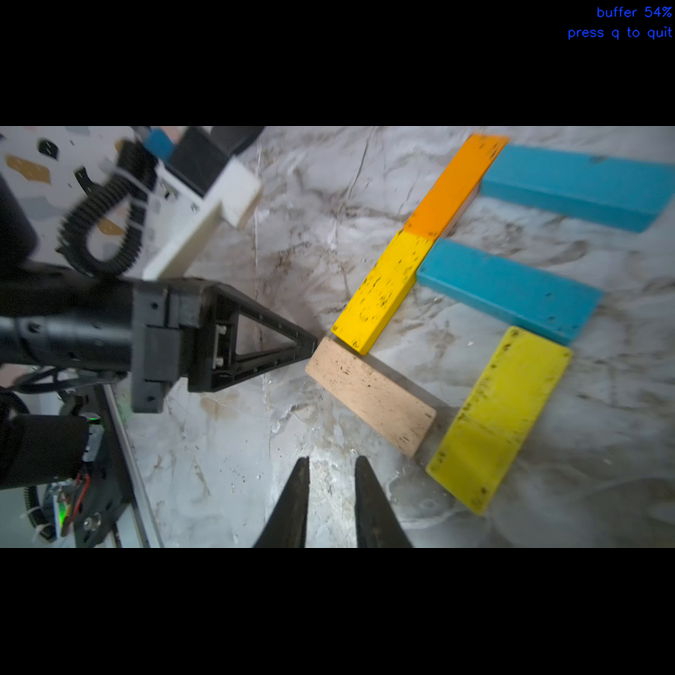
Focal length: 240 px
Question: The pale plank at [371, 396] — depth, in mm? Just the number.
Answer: 151

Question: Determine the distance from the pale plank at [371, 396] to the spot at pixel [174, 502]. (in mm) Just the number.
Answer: 200

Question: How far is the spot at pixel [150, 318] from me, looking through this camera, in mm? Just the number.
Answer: 114

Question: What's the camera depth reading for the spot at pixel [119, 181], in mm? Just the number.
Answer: 128

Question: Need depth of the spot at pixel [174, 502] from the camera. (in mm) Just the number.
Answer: 207

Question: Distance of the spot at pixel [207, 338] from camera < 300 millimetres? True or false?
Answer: true

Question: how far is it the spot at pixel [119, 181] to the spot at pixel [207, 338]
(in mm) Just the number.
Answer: 90

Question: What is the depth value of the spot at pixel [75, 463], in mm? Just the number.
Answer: 247

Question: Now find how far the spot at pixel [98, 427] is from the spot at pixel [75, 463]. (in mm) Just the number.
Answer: 35

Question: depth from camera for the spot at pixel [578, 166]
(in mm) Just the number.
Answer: 141

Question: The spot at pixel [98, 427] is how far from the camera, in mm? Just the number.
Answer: 268

